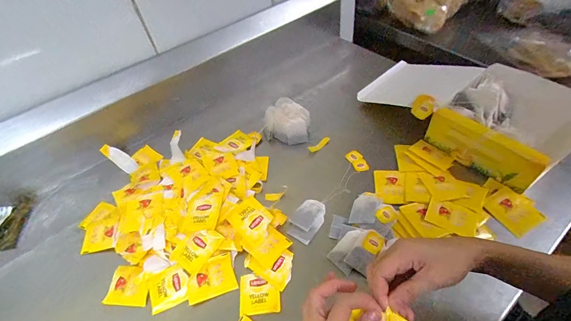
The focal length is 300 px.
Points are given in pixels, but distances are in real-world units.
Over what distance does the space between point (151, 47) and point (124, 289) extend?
0.46 meters

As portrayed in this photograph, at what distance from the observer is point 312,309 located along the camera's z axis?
0.959 ft

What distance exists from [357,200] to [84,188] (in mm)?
526

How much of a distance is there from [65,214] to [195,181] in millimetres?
254

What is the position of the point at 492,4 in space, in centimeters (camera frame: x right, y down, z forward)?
(70.0, -52.7, 102.4)

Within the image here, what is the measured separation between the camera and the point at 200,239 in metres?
0.48

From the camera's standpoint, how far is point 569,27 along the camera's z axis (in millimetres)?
714

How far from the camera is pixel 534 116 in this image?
1.882ft

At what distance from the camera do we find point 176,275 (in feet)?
1.50

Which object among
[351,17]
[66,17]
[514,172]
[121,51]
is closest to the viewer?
[514,172]

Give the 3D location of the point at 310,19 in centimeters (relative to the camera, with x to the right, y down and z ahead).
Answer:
(6.8, -38.0, 81.8)

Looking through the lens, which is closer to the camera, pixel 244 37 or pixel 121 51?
pixel 121 51

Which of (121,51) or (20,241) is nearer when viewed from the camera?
(20,241)

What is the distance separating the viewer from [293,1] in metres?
0.80

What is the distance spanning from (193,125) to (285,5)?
38.1cm

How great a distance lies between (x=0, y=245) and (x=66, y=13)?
425 millimetres

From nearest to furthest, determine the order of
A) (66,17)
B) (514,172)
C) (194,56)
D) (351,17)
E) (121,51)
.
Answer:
(514,172) → (66,17) → (121,51) → (194,56) → (351,17)

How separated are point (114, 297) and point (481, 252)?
1.594 ft

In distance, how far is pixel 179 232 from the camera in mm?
490

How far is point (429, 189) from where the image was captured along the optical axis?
51.5 centimetres

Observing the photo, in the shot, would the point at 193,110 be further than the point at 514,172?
Yes

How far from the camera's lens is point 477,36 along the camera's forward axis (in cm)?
100.5

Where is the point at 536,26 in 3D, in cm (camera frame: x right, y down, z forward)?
(60.8, -32.4, 73.4)
